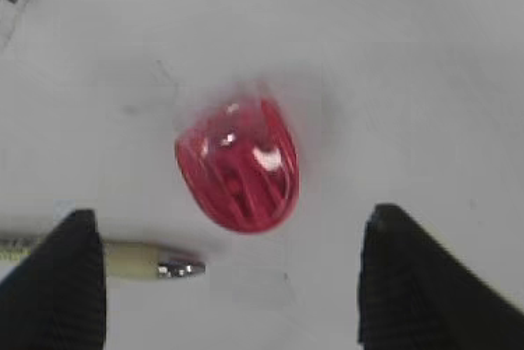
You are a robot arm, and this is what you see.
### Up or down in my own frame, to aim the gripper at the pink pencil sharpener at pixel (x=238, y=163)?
down

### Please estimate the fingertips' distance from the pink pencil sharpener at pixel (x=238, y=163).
10.4 cm

